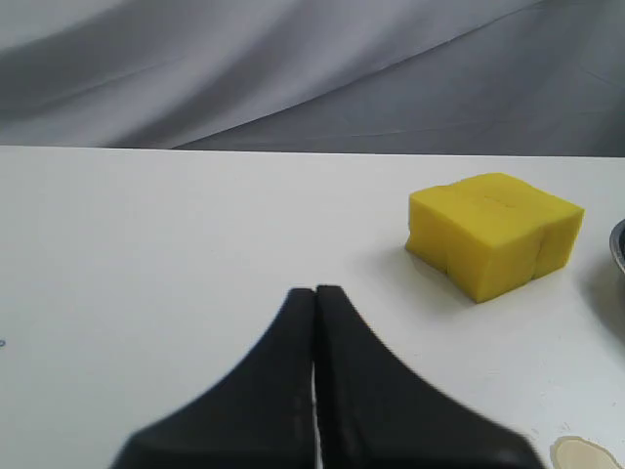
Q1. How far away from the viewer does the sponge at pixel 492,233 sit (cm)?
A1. 39.3

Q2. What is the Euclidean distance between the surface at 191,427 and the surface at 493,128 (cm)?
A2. 134.7

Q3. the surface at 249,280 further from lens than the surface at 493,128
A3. no

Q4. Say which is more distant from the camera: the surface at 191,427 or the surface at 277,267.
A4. surface at 277,267

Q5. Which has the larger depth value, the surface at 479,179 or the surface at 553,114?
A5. surface at 553,114

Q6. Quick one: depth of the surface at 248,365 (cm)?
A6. 8.2

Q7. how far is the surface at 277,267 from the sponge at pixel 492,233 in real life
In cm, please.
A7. 19.0

